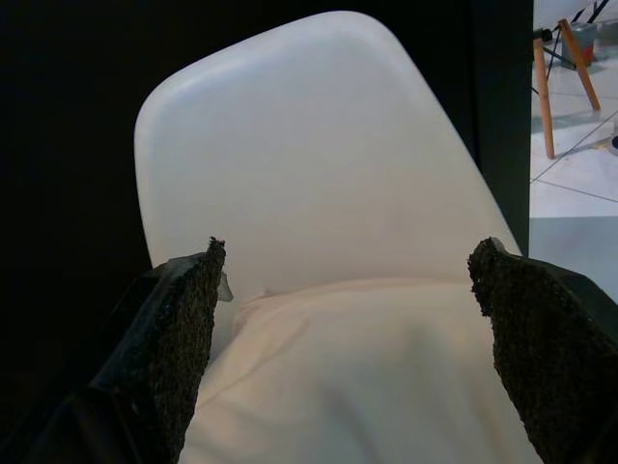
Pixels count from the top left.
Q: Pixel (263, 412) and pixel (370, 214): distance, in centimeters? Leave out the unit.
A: 20.9
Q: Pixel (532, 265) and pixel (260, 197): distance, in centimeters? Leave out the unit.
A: 33.7
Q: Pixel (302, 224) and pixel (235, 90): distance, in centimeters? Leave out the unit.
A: 14.6
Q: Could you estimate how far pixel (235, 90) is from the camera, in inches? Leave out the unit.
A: 14.3
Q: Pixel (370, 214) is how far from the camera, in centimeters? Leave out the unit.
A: 39.5
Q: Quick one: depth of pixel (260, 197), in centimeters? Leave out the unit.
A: 40.1
